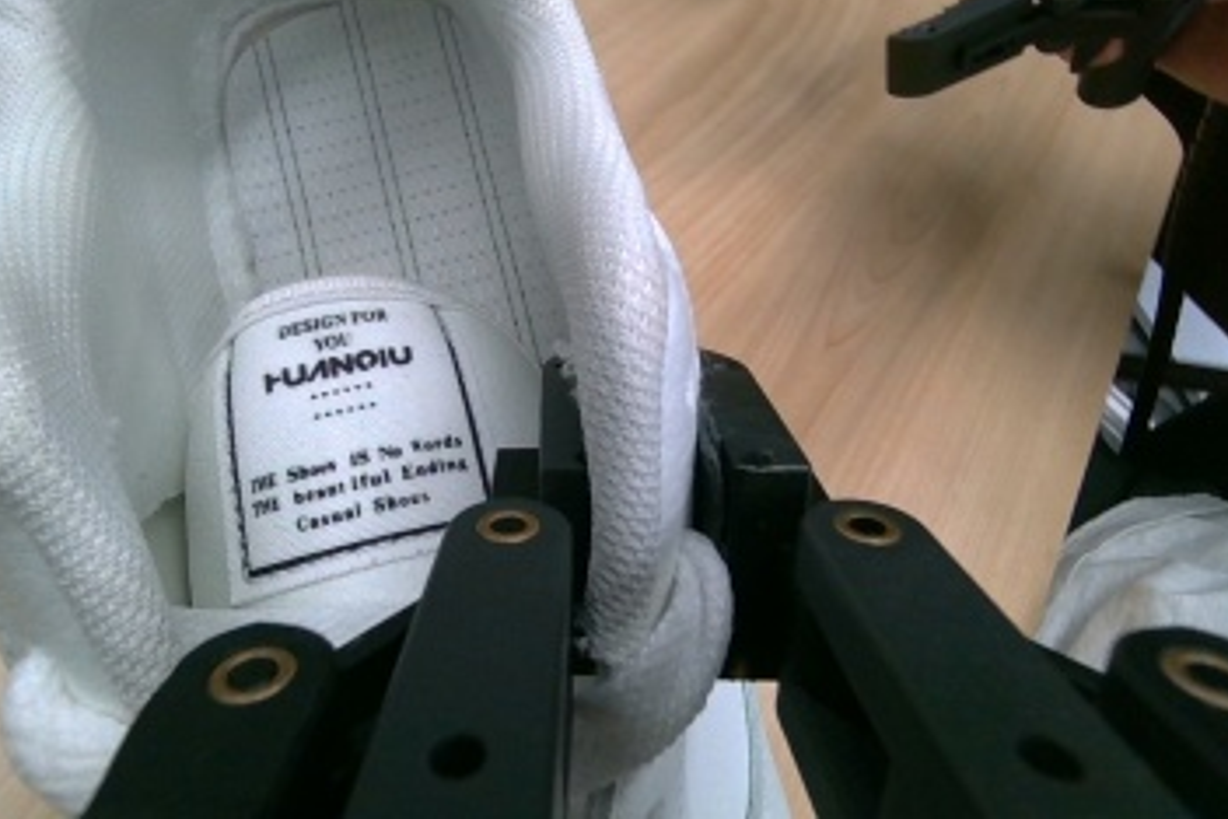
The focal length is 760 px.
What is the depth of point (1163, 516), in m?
0.348
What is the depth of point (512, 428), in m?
0.127
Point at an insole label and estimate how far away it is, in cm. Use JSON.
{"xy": [355, 442], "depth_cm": 11.3}
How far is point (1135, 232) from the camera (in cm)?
41.8
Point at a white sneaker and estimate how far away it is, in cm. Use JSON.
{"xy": [302, 218], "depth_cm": 15.8}
